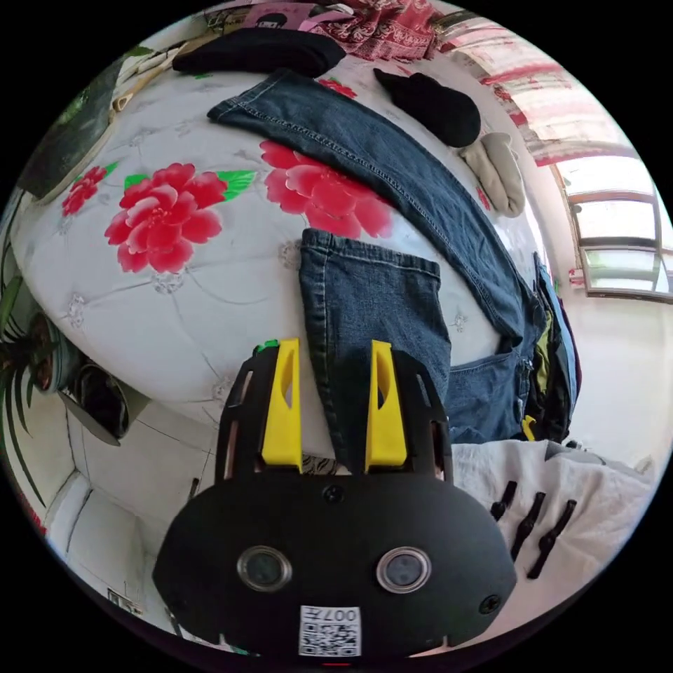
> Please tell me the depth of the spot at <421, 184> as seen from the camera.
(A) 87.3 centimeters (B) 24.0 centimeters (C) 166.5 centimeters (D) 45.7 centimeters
B
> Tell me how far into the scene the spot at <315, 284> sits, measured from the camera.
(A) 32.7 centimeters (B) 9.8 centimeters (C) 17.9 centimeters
C
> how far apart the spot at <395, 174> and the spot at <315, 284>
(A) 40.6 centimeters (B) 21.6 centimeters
B
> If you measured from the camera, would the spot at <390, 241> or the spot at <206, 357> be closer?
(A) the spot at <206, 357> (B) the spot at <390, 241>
A
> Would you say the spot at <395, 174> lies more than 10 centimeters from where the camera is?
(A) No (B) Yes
B
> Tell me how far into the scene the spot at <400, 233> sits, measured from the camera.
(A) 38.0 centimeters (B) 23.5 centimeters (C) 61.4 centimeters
B
